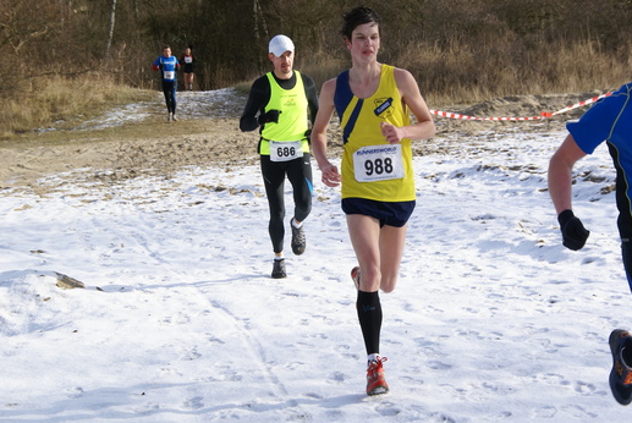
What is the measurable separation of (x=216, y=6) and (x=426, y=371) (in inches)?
1532

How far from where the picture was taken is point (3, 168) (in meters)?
14.6

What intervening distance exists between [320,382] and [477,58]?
64.3ft

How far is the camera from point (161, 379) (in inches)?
170

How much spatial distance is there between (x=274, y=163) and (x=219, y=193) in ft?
16.1

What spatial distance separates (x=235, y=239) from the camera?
8.54m

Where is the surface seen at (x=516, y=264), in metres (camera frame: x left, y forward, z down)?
(-1.73, 6.68, 0.46)

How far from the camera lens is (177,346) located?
4.89m

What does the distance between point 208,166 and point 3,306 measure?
837 cm

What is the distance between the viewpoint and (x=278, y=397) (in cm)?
394

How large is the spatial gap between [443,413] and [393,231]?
100 centimetres

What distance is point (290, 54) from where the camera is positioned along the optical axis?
6.40m

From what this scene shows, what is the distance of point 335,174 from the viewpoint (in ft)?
13.7

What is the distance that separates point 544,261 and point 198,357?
336 centimetres

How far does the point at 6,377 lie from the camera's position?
445 cm

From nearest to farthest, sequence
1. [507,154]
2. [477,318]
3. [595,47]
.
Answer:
[477,318] → [507,154] → [595,47]

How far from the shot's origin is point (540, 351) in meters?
4.40

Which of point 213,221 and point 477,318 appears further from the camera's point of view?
point 213,221

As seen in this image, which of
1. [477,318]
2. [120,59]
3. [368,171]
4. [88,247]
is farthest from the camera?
[120,59]

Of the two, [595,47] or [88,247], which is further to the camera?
[595,47]

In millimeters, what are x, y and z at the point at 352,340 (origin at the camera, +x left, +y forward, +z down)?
(-228, 4865, 800)

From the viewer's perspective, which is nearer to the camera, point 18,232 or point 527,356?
point 527,356

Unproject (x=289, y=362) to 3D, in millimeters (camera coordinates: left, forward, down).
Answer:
(153, 4491, 862)
